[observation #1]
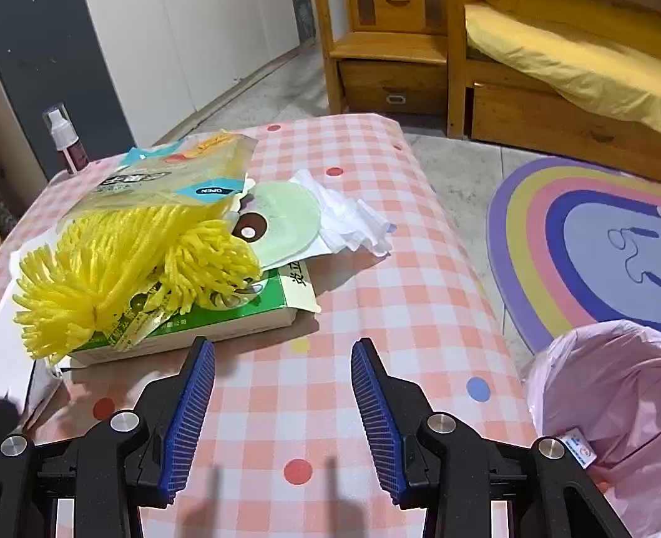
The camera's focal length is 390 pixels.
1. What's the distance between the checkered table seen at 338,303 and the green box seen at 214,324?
7.3 centimeters
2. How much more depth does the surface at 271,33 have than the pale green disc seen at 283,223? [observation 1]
164.8 centimeters
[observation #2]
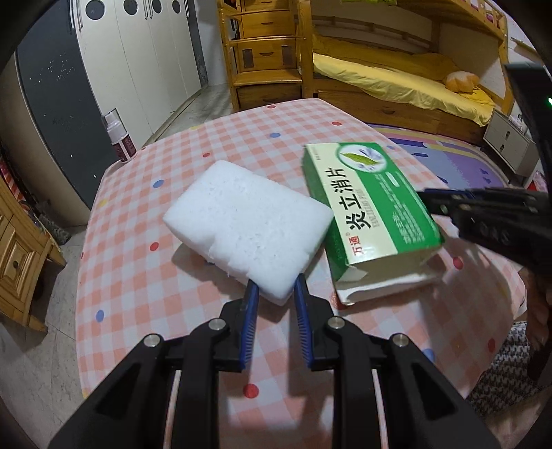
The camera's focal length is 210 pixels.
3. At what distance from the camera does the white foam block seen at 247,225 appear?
12.8 centimeters
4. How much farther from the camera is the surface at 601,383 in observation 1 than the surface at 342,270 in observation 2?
26.9 centimeters
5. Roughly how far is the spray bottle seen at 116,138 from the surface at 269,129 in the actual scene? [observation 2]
24.6 centimeters
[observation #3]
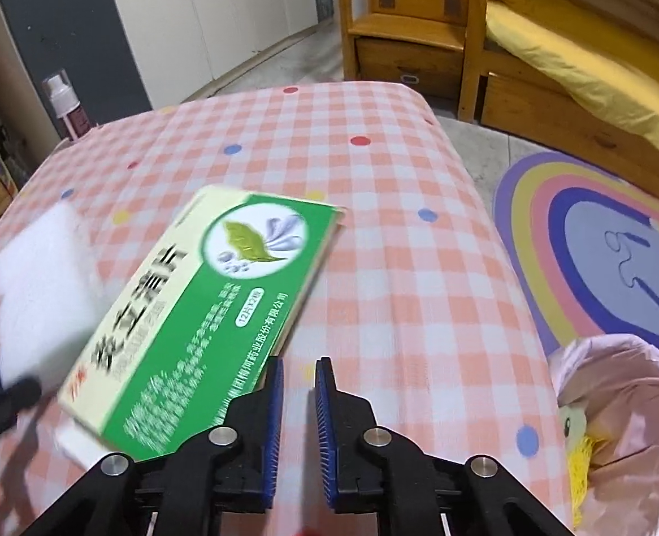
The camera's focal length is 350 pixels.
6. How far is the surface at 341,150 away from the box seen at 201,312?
16.5 centimeters
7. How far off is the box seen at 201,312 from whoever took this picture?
13.0 centimeters
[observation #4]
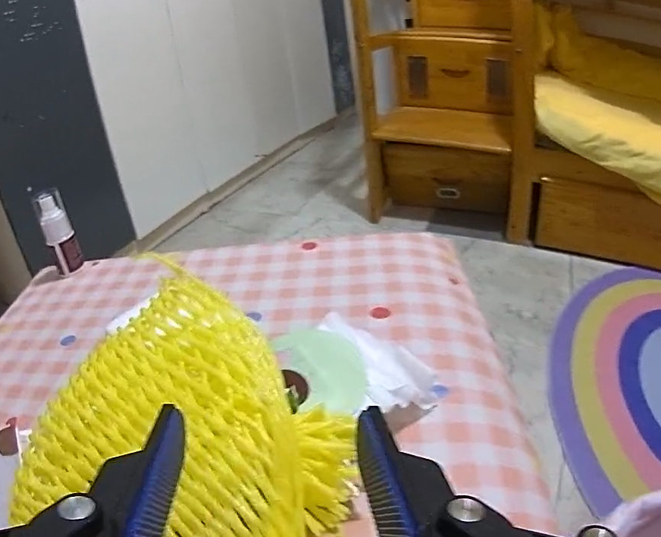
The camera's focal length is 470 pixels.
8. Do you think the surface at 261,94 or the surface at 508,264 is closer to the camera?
the surface at 508,264
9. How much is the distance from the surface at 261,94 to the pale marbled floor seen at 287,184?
41.2 centimeters
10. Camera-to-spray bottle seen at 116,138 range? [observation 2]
24.2 centimeters
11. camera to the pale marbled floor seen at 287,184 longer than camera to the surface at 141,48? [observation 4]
yes
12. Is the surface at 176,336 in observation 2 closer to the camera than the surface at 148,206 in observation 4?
yes
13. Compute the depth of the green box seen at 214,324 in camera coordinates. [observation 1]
19.2 centimeters
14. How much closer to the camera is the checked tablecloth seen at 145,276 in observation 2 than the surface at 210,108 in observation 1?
143.2 centimeters
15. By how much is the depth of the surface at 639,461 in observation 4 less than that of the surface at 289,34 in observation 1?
142.1 centimeters
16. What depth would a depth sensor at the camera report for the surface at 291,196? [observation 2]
13.9 centimeters
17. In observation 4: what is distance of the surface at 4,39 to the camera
82.2 centimeters
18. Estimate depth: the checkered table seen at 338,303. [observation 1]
22.6 centimeters
